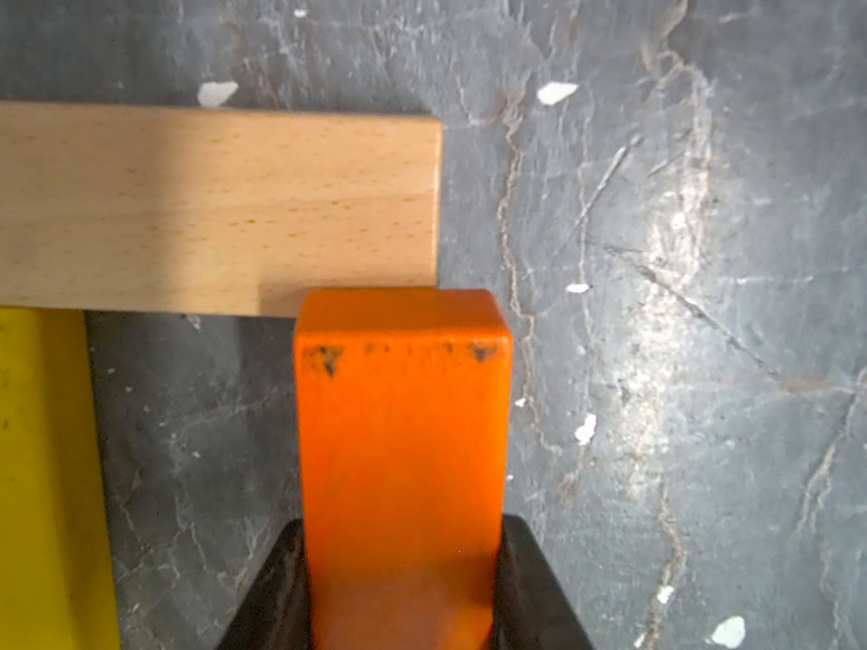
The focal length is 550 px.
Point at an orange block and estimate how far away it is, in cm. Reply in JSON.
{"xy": [400, 355], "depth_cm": 7.1}
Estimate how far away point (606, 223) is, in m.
0.096
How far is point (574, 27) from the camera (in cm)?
8.9
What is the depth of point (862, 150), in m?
0.092
